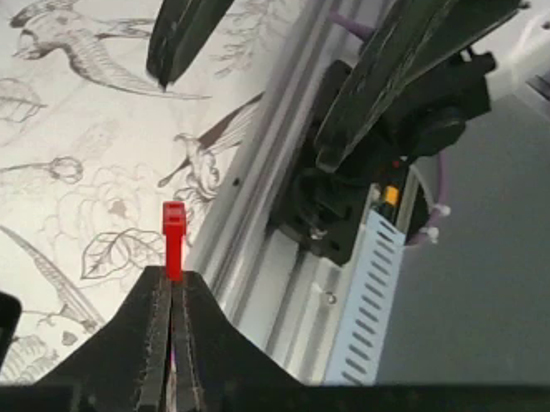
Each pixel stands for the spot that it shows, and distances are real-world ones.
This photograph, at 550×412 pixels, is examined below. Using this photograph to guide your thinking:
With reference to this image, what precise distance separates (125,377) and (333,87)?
0.513 meters

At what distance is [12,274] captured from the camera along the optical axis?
1.165 feet

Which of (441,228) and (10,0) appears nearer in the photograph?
(10,0)

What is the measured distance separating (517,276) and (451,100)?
237 mm

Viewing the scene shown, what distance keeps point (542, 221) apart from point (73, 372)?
25.70 inches

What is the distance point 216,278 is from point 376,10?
1.227ft

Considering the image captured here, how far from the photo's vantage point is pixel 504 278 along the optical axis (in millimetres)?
600

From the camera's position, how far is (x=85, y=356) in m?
0.090

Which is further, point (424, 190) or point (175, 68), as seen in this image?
point (424, 190)

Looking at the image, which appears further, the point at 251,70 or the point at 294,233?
the point at 251,70

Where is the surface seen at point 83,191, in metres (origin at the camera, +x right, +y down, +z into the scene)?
(-0.122, -0.009, 0.405)

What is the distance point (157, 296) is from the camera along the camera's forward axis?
120mm

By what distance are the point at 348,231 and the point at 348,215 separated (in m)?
0.013

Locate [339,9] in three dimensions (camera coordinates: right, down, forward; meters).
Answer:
(0.061, -0.192, 0.647)

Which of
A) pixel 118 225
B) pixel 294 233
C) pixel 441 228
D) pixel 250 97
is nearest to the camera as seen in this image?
pixel 118 225

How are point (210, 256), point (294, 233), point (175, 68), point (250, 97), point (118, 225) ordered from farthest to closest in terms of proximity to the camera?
point (250, 97) → point (294, 233) → point (210, 256) → point (118, 225) → point (175, 68)

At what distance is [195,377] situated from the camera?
0.274ft

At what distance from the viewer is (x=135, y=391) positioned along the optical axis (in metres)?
0.078

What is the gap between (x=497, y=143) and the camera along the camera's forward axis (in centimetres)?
69.0

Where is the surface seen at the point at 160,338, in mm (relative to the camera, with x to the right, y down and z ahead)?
(-18, 20, 99)

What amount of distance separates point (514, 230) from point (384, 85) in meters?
0.559

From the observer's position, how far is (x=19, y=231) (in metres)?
0.369

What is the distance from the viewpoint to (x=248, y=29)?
564 mm
